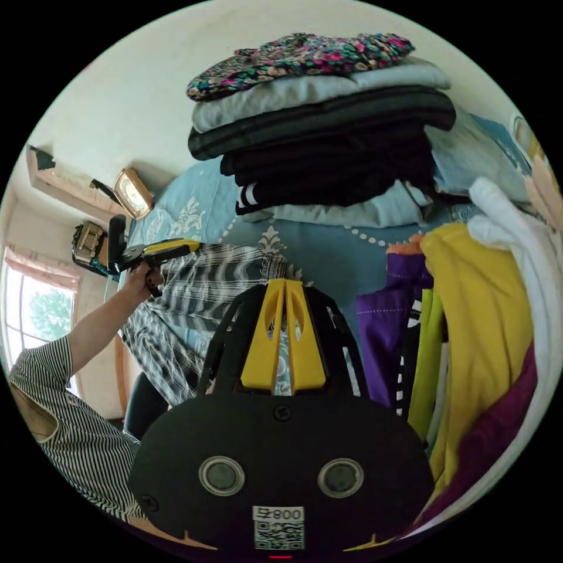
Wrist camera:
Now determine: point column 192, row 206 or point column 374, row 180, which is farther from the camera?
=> point column 192, row 206
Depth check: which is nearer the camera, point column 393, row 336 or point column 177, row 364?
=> point column 393, row 336
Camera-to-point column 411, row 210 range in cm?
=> approximately 16.4 cm
